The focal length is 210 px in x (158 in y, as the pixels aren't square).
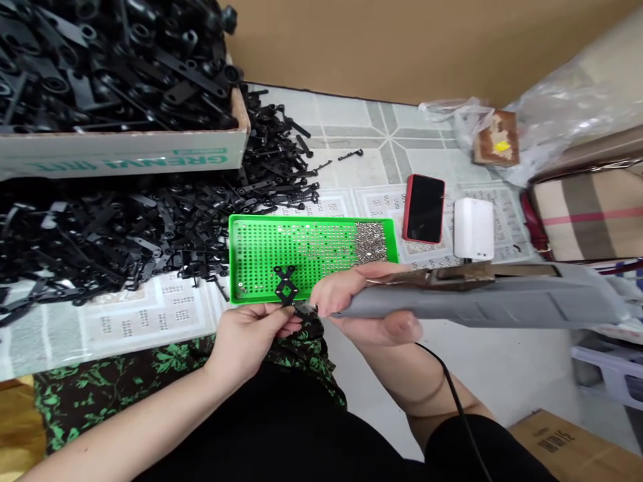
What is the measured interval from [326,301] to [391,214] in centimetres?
27.6

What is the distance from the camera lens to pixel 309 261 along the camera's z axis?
30.7 centimetres

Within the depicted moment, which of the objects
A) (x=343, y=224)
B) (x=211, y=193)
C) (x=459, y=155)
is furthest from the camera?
(x=459, y=155)

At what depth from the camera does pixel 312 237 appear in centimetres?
31.5

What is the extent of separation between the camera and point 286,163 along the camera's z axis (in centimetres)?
30.9

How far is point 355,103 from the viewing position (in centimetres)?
39.8

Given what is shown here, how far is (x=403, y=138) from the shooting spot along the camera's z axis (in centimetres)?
42.9

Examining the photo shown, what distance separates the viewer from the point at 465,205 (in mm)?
424

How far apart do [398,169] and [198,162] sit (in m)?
0.362

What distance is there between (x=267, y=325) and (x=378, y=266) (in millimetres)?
147

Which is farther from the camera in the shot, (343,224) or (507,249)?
(507,249)

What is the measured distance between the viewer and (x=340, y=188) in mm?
360

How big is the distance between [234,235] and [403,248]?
285mm

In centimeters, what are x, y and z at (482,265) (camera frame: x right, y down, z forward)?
(8.4, 1.8, 12.2)

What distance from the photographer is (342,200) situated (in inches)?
14.08

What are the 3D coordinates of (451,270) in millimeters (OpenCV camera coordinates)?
(73, 23, 130)

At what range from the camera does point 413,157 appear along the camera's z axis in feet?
1.415

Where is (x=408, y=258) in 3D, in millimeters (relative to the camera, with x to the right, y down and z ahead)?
(148, 42, 388)

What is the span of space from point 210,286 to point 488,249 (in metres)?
0.481

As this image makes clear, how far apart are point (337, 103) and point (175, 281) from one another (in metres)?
0.470

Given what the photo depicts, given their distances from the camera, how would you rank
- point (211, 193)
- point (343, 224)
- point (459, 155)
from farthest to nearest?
1. point (459, 155)
2. point (343, 224)
3. point (211, 193)

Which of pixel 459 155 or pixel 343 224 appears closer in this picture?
pixel 343 224
